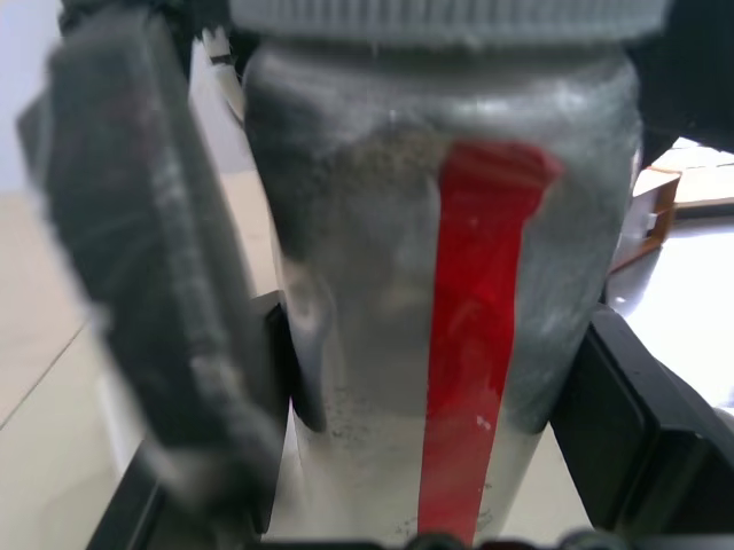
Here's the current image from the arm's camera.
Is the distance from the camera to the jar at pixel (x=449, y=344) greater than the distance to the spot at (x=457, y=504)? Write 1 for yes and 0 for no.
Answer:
0
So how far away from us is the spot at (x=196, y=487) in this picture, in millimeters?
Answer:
70 mm
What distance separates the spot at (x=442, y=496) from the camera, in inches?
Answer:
3.2 in
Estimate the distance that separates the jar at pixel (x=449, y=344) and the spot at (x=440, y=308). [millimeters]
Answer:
5 mm
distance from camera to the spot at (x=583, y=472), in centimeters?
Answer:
7.5 cm
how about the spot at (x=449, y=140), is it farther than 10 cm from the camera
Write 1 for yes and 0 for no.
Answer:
0
